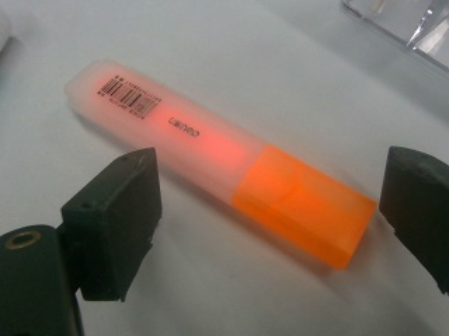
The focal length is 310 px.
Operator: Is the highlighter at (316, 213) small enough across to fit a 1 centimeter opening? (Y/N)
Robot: N
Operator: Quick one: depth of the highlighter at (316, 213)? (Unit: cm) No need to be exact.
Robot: Roughly 9 centimeters
